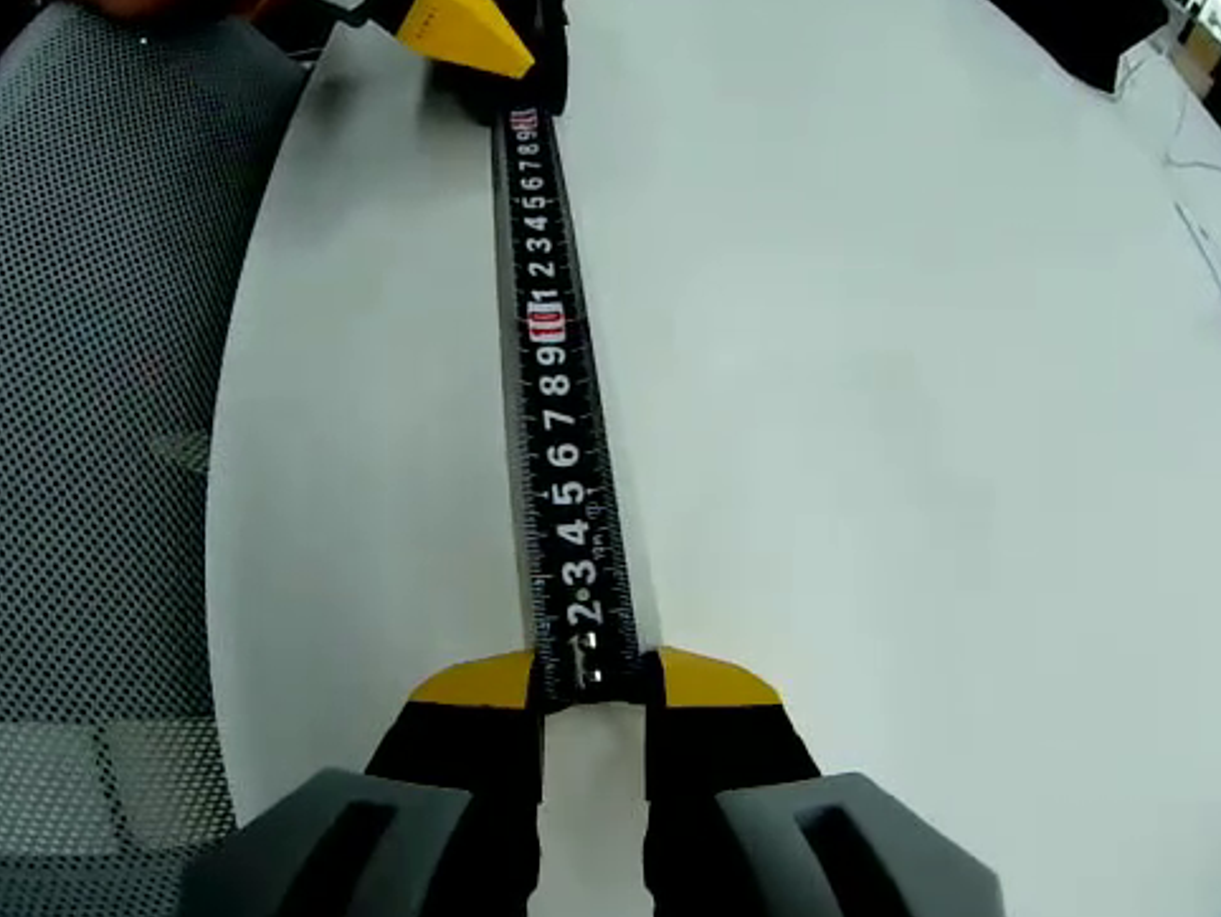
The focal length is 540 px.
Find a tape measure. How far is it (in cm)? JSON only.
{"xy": [586, 652], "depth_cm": 10.5}
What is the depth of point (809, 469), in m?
0.145
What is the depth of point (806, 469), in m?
0.145
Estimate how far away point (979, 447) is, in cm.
14.3
